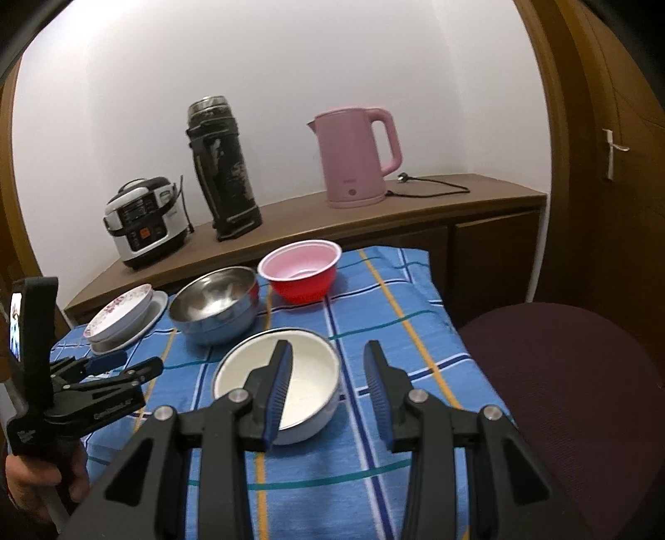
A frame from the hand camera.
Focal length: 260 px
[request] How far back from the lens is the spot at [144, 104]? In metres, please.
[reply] The depth is 0.550 metres.
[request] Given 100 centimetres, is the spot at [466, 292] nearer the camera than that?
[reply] yes
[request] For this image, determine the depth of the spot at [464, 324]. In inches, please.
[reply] Close to 24.0 inches.
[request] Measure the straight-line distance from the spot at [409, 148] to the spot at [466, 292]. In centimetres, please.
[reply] Roughly 53.6 centimetres.
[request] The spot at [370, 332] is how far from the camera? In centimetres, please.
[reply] Around 27.1 centimetres.
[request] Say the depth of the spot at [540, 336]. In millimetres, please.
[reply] Close to 337 millimetres.
